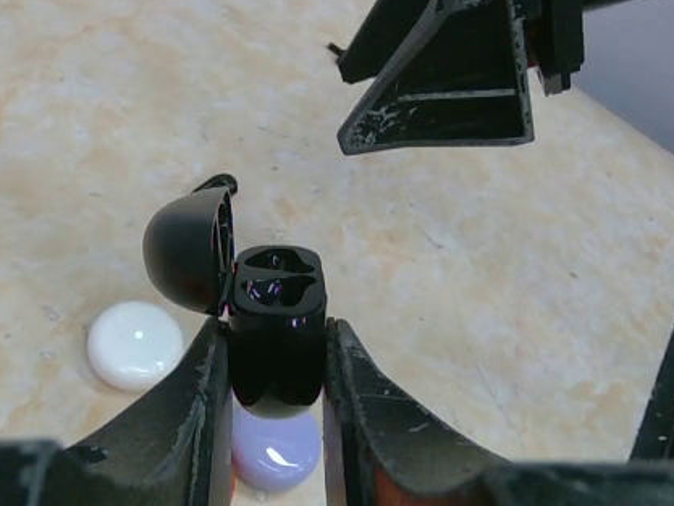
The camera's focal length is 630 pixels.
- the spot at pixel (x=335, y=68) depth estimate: 571 mm
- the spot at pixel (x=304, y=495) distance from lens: 322 mm
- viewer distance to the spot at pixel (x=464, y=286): 460 mm
